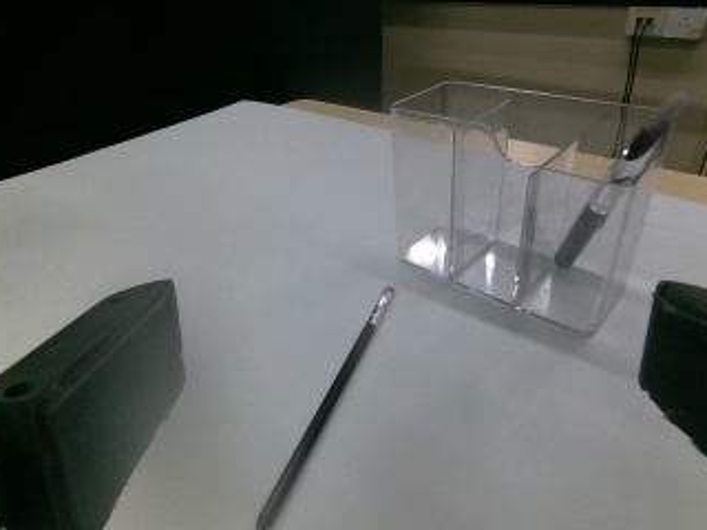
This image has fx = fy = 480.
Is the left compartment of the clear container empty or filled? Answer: The left compartment is empty.
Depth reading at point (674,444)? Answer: 0.188 meters
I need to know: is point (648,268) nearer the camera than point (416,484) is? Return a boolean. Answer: false
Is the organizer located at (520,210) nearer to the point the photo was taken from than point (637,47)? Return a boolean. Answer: true
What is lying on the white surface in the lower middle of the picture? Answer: It is a slim, dark-handled stick with a shiny silvery tip, which looks like a thin make-up brush.
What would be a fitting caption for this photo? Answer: A robot gripper reaches over a white table with one brush lying flat and another leaning in a clear divided organizer.
